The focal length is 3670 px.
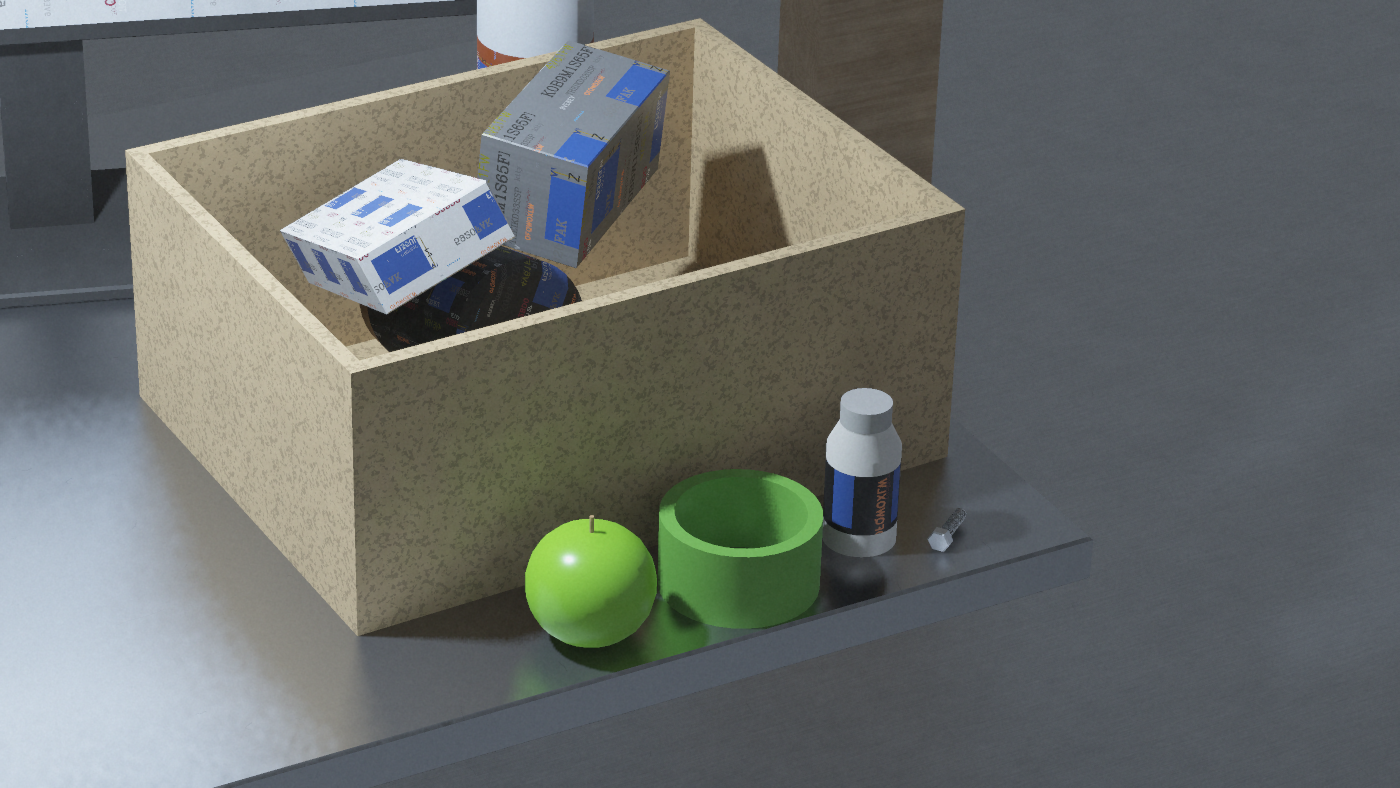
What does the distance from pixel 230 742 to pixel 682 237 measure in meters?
0.600

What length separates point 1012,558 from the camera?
2137 mm

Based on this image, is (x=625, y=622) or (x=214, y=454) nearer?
(x=625, y=622)

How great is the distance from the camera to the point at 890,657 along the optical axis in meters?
3.410

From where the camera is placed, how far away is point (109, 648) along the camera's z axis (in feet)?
6.669

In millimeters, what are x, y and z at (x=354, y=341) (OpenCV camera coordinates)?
(-219, -33, 2324)

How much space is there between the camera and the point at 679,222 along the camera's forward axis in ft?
7.941

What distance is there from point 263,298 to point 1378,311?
86.41 inches

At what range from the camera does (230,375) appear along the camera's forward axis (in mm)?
2122

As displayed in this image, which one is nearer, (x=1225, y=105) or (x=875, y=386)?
(x=875, y=386)

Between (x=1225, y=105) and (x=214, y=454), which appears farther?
(x=1225, y=105)

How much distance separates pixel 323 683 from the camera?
201.0 centimetres

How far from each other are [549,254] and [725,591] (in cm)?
25.4

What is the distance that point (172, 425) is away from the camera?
87.79 inches

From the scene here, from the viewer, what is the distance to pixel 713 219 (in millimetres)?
2395

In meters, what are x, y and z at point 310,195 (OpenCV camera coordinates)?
(-0.240, -0.122, 2.255)

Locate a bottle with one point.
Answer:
[862, 476]

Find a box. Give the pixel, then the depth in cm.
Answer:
[574,150], 215.2 cm

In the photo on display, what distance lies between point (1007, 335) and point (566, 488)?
6.252 ft
